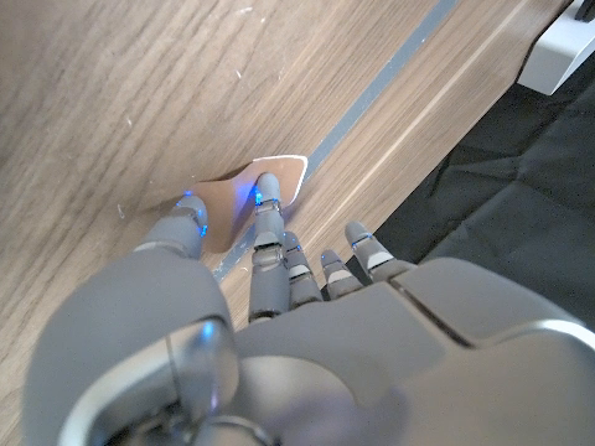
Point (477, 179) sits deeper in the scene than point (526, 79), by 7.6 cm.
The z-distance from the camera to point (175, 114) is 10.2 cm.
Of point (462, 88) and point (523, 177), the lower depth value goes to point (462, 88).
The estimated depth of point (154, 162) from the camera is 10.6 cm.
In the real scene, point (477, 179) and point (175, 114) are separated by 44.7 cm, point to point.
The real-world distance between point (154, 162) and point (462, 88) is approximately 26.6 cm.
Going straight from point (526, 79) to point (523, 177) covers 11.6 cm.
